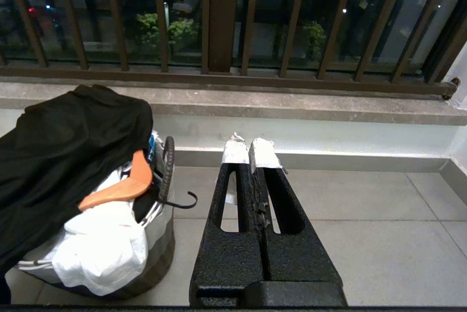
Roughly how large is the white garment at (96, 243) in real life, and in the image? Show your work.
Actual size ≈ 12.7 cm
Edges: (83, 212), (116, 290)
Apparent size = √((116 − 83)² + (290 − 212)²) = 85 px
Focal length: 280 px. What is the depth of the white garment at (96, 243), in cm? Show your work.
Distance = focal length × actual size / apparent size = 280 × 12.7 / 85 = 41.8 cm
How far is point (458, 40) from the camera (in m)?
0.811
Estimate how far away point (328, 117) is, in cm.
86.0
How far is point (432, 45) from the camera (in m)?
0.880
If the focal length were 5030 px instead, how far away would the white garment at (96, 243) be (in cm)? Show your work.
Distance = focal length × actual size / apparent size = 5030 × 12.7 / 85 = 751.5 cm
